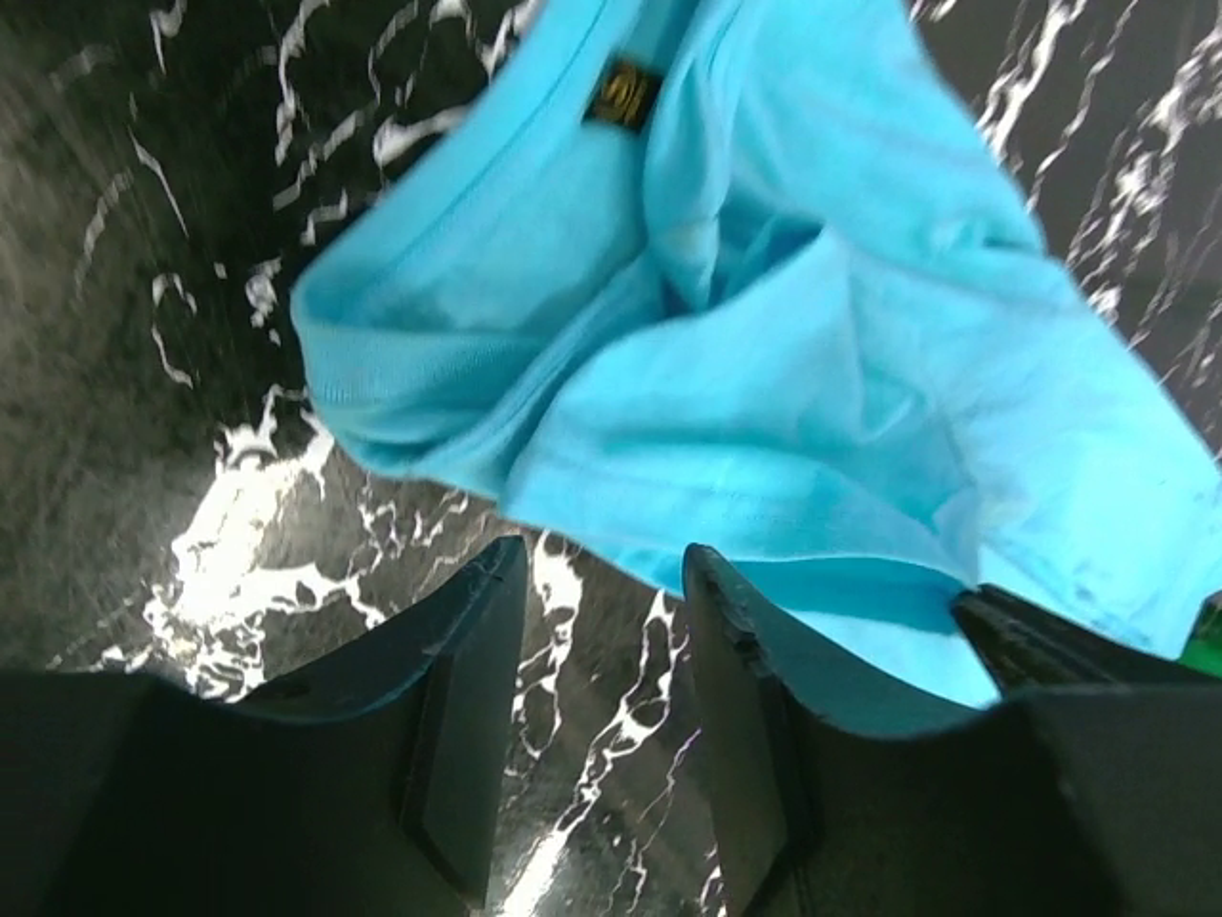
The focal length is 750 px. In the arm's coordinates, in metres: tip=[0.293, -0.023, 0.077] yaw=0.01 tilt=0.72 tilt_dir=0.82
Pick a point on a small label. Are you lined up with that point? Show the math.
Small label: at (625, 96)
Spot straight below the gripper: (513, 488)
Offset right in the image ≈ 0.039 m
Offset up in the image ≈ 0.092 m
Image right, in the arm's axes = (cos(yaw), sin(yaw)) = (cos(0.01), sin(0.01)) = (1.000, 0.010)
Image up, in the arm's axes = (-sin(yaw), cos(yaw)) = (-0.010, 1.000)
Move = offset right × image right + offset up × image up = 0.039 × (1.000, 0.010) + 0.092 × (-0.010, 1.000) = (0.038, 0.092) m
Goal = tip + move = (0.293, -0.023) + (0.038, 0.092) = (0.331, 0.069) m
Length of the move = √(0.038² + 0.092²) = 0.100 m
Lined up (within 0.02 m)? 0.100 ≥ 0.02, so no
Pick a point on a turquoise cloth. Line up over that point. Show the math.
Turquoise cloth: at (774, 329)
Spot straight below the gripper: (513, 488)
Offset right in the image ≈ 0.078 m
Offset up in the image ≈ 0.033 m
Image right, in the arm's axes = (cos(yaw), sin(yaw)) = (cos(0.01), sin(0.01)) = (1.000, 0.010)
Image up, in the arm's axes = (-sin(yaw), cos(yaw)) = (-0.010, 1.000)
Move = offset right × image right + offset up × image up = 0.078 × (1.000, 0.010) + 0.033 × (-0.010, 1.000) = (0.078, 0.034) m
Goal = tip + move = (0.293, -0.023) + (0.078, 0.034) = (0.371, 0.011) m
Length of the move = √(0.078² + 0.034²) = 0.085 m
Lined up before the move (within 0.02 m)? 0.085 ≥ 0.02, so no
